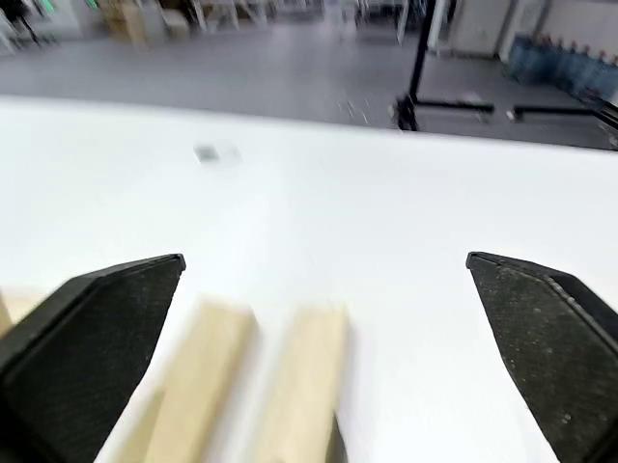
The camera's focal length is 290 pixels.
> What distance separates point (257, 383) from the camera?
Point (257, 383) sits about 18.0 centimeters away.
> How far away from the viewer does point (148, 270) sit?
Point (148, 270) sits about 8.0 centimeters away.
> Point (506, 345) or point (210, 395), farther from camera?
It's point (210, 395).
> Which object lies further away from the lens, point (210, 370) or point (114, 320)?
The farther one is point (210, 370).
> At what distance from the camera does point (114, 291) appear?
I'd say 6.7 centimeters.
